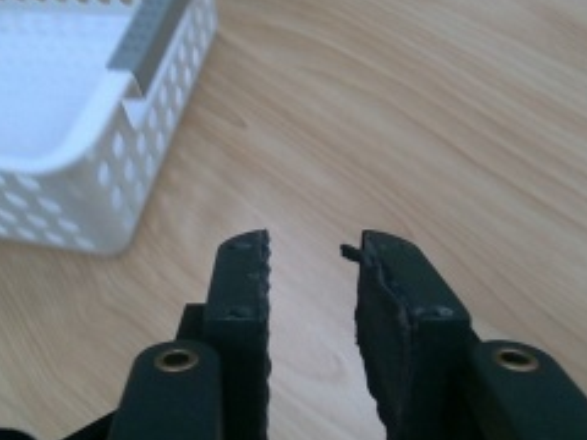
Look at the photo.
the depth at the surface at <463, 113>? The surface at <463, 113> sits about 25.7 cm away.
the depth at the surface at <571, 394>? The surface at <571, 394> sits about 6.5 cm away.
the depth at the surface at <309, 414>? The surface at <309, 414> sits about 18.5 cm away.
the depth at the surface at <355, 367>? The surface at <355, 367> sits about 19.3 cm away.
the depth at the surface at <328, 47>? The surface at <328, 47> sits about 29.0 cm away.
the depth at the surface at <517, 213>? The surface at <517, 213> sits about 22.4 cm away.
